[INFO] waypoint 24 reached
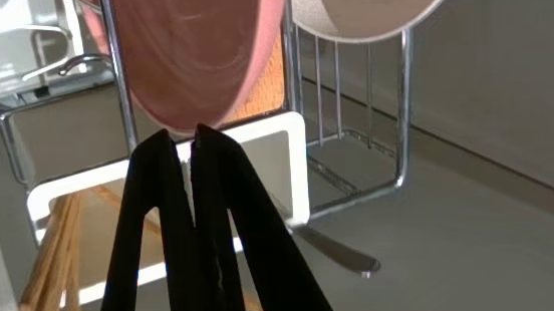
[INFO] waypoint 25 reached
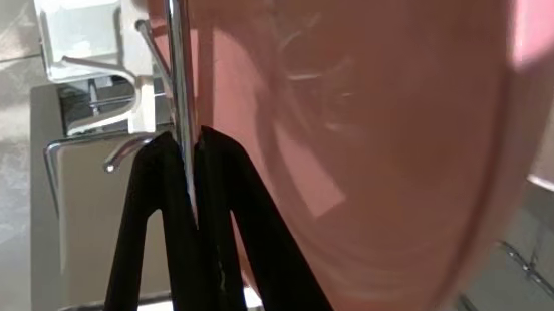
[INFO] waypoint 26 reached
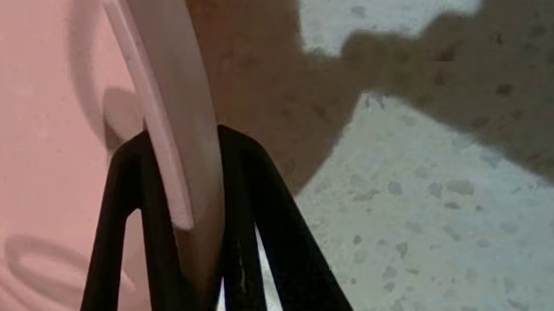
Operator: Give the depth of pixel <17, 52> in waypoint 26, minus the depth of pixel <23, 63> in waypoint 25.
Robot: -58.4 cm
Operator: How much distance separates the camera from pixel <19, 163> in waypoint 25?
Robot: about 80.9 cm
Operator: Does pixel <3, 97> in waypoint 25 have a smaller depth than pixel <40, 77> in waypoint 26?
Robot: no
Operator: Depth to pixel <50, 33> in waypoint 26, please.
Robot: about 16.2 cm
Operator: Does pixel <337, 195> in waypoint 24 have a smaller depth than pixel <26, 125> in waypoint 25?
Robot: yes
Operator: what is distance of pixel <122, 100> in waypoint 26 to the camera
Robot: about 15.7 cm
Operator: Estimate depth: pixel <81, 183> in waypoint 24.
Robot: about 31.7 cm
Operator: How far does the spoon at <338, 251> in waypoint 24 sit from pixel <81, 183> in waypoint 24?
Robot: about 14.8 cm
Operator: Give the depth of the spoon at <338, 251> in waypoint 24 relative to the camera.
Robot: about 37.5 cm
